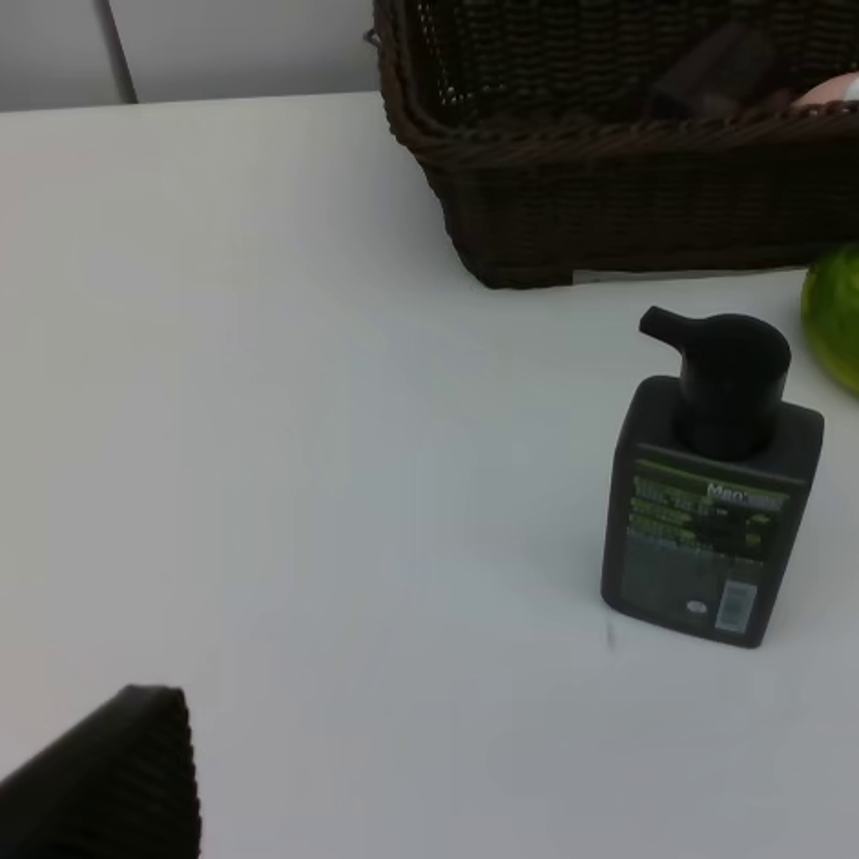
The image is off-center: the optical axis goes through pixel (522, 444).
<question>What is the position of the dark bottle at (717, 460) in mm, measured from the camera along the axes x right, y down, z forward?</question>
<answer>61, 5, 347</answer>
